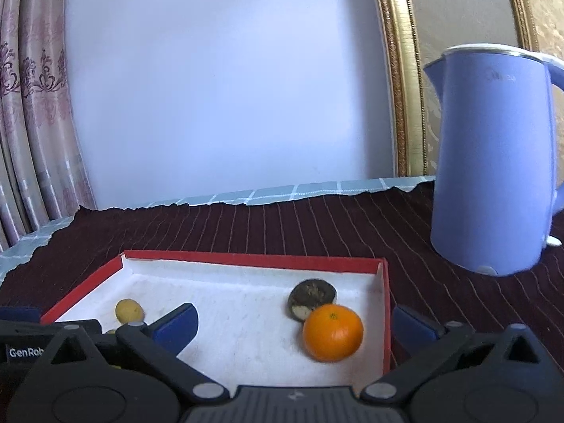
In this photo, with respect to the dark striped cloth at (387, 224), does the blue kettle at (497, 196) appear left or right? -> Right.
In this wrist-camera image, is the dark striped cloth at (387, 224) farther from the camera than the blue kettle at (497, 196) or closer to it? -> Farther.
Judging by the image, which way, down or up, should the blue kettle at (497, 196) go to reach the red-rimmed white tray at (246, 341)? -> Down.
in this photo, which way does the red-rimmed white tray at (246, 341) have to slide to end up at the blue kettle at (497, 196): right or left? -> Right.
